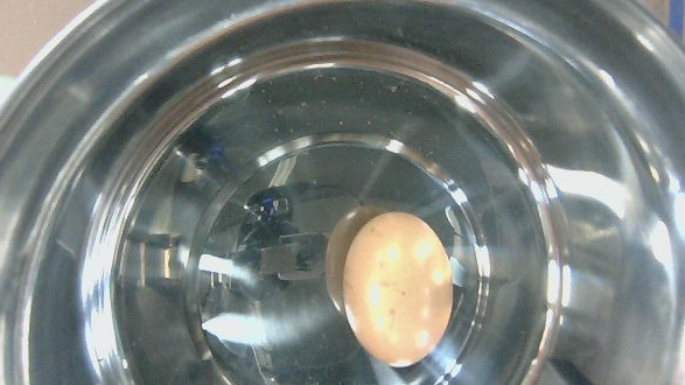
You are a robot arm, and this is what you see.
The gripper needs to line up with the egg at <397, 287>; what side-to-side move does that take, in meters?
0.012 right

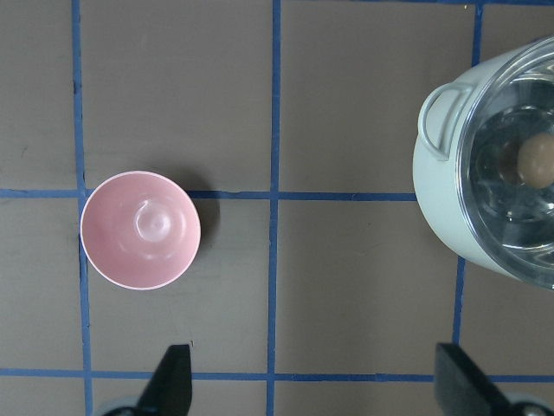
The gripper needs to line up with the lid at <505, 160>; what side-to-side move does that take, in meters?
0.245 right

